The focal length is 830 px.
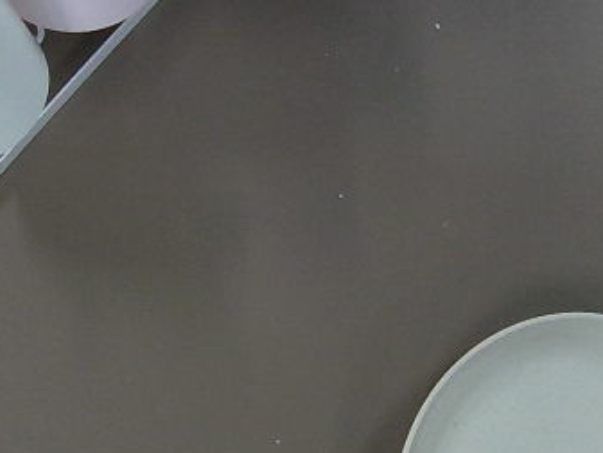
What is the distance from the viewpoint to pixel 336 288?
44.6 centimetres

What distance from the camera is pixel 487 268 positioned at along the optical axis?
0.46 meters

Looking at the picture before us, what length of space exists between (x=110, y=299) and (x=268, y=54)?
0.16 m

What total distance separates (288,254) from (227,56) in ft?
0.37

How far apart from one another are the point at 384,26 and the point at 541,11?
0.09 metres

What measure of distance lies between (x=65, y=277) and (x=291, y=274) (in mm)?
117

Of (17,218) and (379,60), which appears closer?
(17,218)

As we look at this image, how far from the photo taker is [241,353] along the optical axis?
435mm

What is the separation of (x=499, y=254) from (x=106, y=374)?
22.1 centimetres

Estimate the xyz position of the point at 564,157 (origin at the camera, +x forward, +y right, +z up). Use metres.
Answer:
(0.474, 0.148, 0.039)

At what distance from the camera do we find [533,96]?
0.48m

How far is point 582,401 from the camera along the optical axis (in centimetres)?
45.3

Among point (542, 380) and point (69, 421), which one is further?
point (542, 380)

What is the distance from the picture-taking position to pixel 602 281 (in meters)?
0.47

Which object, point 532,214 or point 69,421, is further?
point 532,214

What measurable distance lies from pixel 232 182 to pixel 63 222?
0.295 feet

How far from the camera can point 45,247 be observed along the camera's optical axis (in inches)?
16.92

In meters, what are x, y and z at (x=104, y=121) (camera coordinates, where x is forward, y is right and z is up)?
(0.443, -0.103, 0.055)

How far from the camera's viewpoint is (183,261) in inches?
17.24

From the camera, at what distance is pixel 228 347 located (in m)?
0.43

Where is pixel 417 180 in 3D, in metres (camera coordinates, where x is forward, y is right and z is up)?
(0.461, 0.064, 0.025)
